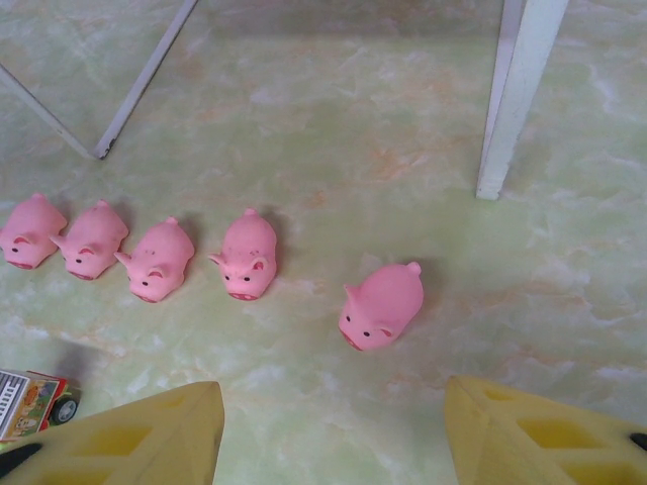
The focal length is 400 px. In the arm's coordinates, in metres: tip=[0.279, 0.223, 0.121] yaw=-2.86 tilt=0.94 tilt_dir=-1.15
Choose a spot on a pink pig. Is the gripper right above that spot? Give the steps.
Pink pig: pixel (380, 307)
Going straight down, the gripper lands at: (378, 424)
Error right in the image ≈ 0.007 m
Error up in the image ≈ 0.049 m
Image right, in the arm's axes = (cos(yaw), sin(yaw)) = (cos(-2.86), sin(-2.86)) = (-0.961, -0.278)
Image up, in the arm's axes = (-sin(yaw), cos(yaw)) = (0.278, -0.961)
Move = error right · image right + error up · image up = 0.007 · (-0.961, -0.278) + 0.049 · (0.278, -0.961) = (0.007, -0.049) m
Target = tip + move = (0.279, 0.223) + (0.007, -0.049) = (0.286, 0.174) m
Distance to move = √(0.007² + (-0.049)²) = 0.049 m
Lined up (within 0.02 m)? 0.049 ≥ 0.02, so no
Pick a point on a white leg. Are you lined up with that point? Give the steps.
White leg: pixel (529, 34)
Going straight down, the gripper lands at: (378, 424)
Error right in the image ≈ 0.069 m
Error up in the image ≈ 0.110 m
Image right, in the arm's axes = (cos(yaw), sin(yaw)) = (cos(-2.86), sin(-2.86)) = (-0.961, -0.278)
Image up, in the arm's axes = (-sin(yaw), cos(yaw)) = (0.278, -0.961)
Move = error right · image right + error up · image up = 0.069 · (-0.961, -0.278) + 0.110 · (0.278, -0.961) = (-0.036, -0.125) m
Target = tip + move = (0.279, 0.223) + (-0.036, -0.125) = (0.243, 0.098) m
Distance to move = √((-0.036)² + (-0.125)²) = 0.130 m
Lined up (within 0.02 m)? 0.130 ≥ 0.02, so no
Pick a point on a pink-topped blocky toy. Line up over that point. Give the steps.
Pink-topped blocky toy: pixel (34, 221)
Going straight down, the gripper lands at: (378, 424)
Error right in the image ≈ -0.212 m
Error up in the image ≈ 0.124 m
Image right, in the arm's axes = (cos(yaw), sin(yaw)) = (cos(-2.86), sin(-2.86)) = (-0.961, -0.278)
Image up, in the arm's axes = (-sin(yaw), cos(yaw)) = (0.278, -0.961)
Move = error right · image right + error up · image up = -0.212 · (-0.961, -0.278) + 0.124 · (0.278, -0.961) = (0.238, -0.060) m
Target = tip + move = (0.279, 0.223) + (0.238, -0.060) = (0.517, 0.163) m
Distance to move = √(0.238² + (-0.060)²) = 0.245 m
Lined up before moving (within 0.02 m)? 0.245 ≥ 0.02, so no
